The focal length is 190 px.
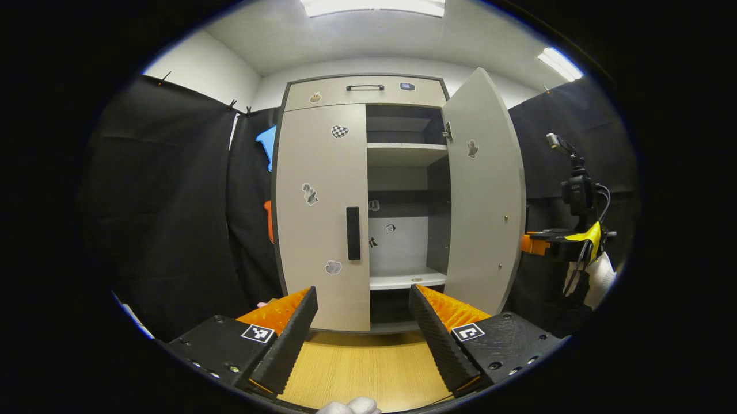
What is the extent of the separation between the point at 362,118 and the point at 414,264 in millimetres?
676

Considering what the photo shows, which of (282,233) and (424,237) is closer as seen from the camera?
(282,233)

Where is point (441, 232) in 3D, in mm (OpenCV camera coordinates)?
(261, 88, 603)

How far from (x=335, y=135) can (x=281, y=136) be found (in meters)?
0.16

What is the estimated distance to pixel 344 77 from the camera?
1.419 feet

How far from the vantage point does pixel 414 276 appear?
60.1 cm

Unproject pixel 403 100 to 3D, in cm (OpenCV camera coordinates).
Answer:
(10.6, -36.5, 44.7)

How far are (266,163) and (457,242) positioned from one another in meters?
1.06

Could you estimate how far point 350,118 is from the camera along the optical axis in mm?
435

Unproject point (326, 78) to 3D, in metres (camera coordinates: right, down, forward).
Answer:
(-0.131, -0.476, 0.434)

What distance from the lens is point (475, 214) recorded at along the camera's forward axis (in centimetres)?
37.0

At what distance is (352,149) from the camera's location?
439mm

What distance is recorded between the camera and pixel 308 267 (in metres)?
0.44

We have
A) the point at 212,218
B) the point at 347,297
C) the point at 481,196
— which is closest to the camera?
the point at 481,196

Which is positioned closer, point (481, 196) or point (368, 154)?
point (481, 196)

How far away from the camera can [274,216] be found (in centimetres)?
43.8

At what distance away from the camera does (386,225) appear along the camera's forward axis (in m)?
0.75

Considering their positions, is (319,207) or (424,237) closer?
(319,207)

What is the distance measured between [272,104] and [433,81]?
115.4cm

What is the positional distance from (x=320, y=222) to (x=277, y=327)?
0.38 meters

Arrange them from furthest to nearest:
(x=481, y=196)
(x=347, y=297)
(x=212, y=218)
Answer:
1. (x=212, y=218)
2. (x=347, y=297)
3. (x=481, y=196)

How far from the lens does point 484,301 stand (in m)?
0.29

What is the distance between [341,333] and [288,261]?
32.7 cm
